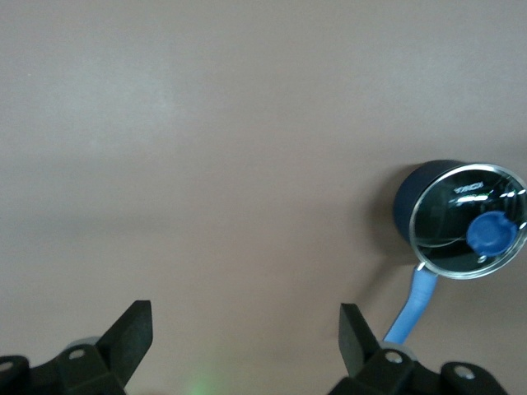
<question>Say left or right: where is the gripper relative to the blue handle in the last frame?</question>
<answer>Left.</answer>
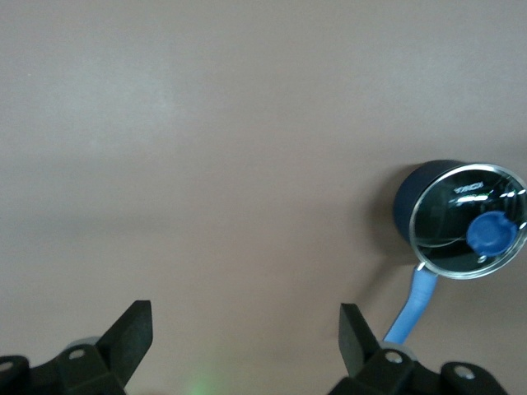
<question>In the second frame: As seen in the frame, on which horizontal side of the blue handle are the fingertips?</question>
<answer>Left.</answer>
